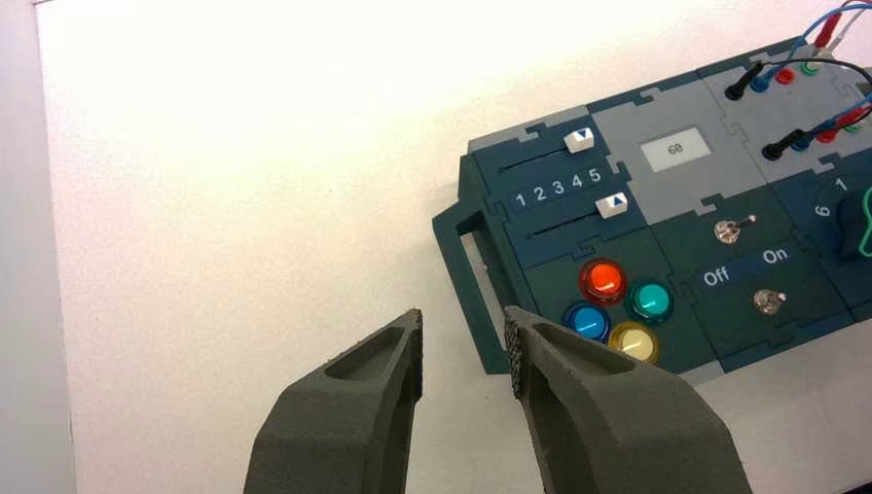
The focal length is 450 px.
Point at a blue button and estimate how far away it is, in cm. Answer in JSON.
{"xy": [587, 322], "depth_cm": 29.2}
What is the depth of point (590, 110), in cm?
35.0
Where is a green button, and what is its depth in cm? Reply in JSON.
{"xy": [651, 301], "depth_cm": 29.5}
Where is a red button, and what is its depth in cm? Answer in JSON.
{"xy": [604, 279], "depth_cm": 30.0}
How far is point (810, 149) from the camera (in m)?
0.335
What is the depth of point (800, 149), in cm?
33.4
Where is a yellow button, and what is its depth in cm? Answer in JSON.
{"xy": [633, 343], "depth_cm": 28.9}
